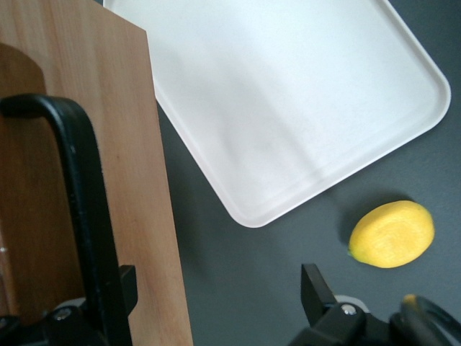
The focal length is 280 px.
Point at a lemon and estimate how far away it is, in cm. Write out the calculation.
Pixel: (391, 234)
Opposite edges: (351, 255), (431, 216)
Apparent size = sqrt((431 - 351)^2 + (255 - 216)^2) = 89 px
Actual size: about 8.5 cm
Depth = focal length * actual size / apparent size = 280 * 8.5 / 89 = 26.7 cm
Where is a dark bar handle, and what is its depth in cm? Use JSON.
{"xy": [83, 208], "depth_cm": 9.8}
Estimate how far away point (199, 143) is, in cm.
36.7
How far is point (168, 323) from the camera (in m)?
0.190
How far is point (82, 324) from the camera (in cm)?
9.1
